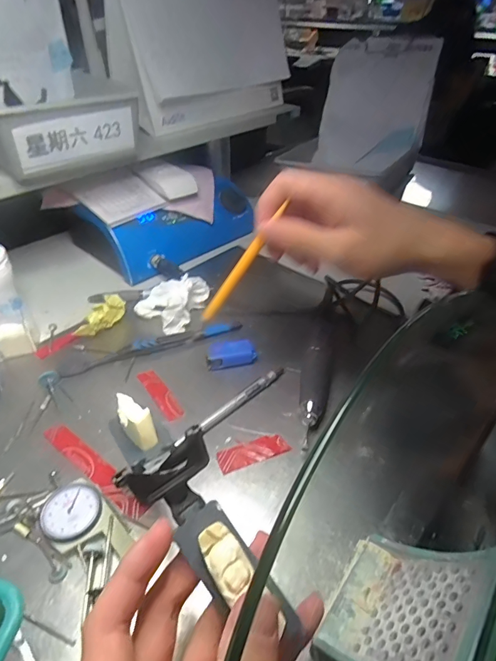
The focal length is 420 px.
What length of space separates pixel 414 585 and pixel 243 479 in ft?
0.413

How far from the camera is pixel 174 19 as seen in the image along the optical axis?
0.684m

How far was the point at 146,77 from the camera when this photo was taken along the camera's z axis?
49.2 cm

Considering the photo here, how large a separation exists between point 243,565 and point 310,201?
23.1 cm

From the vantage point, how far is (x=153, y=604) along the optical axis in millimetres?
193

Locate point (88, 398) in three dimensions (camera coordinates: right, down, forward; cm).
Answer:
(-13.7, 5.8, 36.1)

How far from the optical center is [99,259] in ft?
1.836

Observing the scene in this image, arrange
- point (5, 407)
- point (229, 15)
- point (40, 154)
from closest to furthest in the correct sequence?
point (5, 407) → point (40, 154) → point (229, 15)

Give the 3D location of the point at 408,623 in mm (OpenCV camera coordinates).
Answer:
(78, 143, 205)

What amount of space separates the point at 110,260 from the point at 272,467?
366mm

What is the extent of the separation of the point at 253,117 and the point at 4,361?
20.59 inches

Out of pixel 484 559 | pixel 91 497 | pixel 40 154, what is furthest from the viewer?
pixel 40 154

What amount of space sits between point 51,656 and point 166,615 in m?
0.085

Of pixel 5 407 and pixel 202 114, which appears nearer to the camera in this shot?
pixel 5 407

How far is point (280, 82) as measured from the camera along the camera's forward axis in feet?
2.200

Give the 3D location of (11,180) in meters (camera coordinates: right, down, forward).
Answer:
(-0.228, -0.145, 0.406)

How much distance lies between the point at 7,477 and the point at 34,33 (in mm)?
490

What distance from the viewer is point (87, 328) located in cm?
41.4

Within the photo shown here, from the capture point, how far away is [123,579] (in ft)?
0.575

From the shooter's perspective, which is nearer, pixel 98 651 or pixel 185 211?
pixel 98 651

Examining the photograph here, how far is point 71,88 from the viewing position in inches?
20.50

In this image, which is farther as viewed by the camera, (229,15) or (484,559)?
(229,15)

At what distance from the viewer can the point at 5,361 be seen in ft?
1.321
